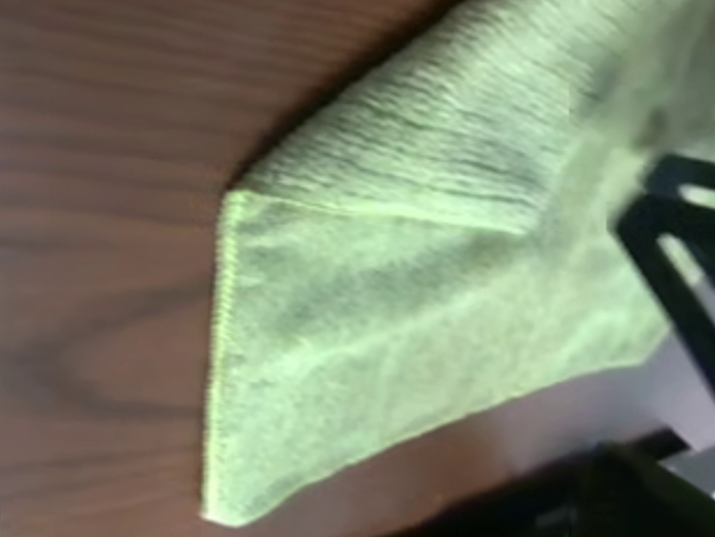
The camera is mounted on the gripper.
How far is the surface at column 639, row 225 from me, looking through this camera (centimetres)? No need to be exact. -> It's roughly 23 cm from the lens.
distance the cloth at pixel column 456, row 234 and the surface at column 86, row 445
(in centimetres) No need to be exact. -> It comes to 14 cm.
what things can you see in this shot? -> a cloth, a wooden surface, black gripper parts
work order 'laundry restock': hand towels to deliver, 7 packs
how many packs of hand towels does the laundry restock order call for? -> it calls for 7 packs of hand towels.
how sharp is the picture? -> it's fairly blurry and soft, with little fine detail.
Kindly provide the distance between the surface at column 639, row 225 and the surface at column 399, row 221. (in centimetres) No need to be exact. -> 7 cm or so.
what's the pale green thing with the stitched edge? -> a folded cloth
